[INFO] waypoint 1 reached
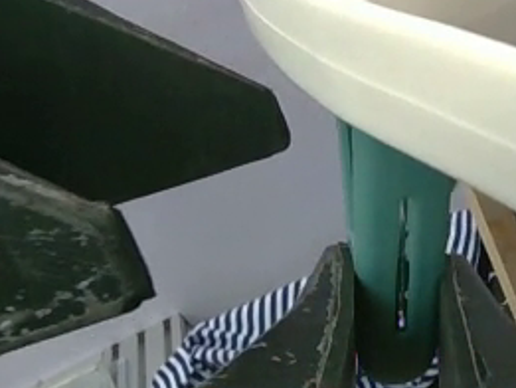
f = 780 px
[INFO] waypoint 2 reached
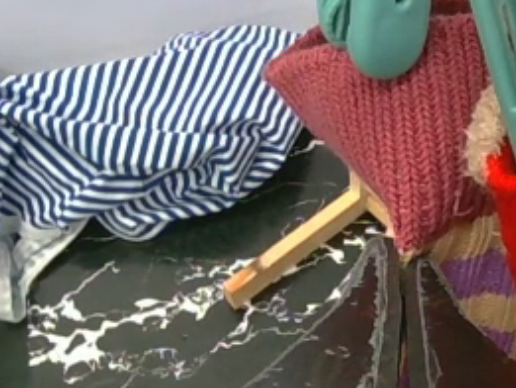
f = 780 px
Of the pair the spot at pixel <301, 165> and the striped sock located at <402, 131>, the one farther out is the spot at pixel <301, 165>.
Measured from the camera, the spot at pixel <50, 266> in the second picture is sixty-three centimetres away.
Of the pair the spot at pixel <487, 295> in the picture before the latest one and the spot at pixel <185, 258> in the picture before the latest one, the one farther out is the spot at pixel <185, 258> in the picture before the latest one.
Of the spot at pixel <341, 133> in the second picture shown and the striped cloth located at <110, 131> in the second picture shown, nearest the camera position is the spot at pixel <341, 133> in the second picture shown.
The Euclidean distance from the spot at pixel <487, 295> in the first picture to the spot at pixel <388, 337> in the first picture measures two centimetres.
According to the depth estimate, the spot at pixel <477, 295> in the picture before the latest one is eleven centimetres from the camera.
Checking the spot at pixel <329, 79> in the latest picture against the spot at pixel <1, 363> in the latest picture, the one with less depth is the spot at pixel <329, 79> in the latest picture.
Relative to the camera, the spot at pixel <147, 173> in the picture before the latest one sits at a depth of seventeen centimetres.
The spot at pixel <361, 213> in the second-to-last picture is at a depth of twelve centimetres.
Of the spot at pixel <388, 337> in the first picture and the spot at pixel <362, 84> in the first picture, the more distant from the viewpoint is the spot at pixel <388, 337> in the first picture.
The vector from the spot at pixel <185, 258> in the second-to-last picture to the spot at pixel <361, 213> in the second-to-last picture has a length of seventy centimetres.
